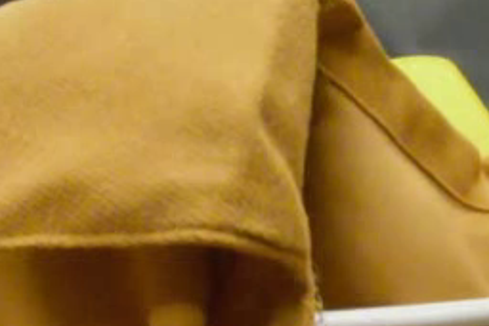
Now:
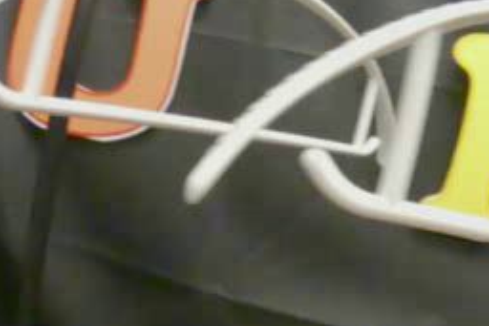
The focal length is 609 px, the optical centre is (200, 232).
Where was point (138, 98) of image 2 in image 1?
hidden
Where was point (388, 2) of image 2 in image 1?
hidden
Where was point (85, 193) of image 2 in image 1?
out of view
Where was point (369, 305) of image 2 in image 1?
out of view
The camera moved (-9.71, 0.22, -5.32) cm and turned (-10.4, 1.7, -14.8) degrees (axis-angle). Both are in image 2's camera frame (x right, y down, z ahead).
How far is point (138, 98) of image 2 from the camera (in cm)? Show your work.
In image 1: hidden, so can't triangulate
Estimated depth ≈ 78.4 cm
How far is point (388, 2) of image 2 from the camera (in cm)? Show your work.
In image 1: hidden, so can't triangulate
Estimated depth ≈ 70.4 cm
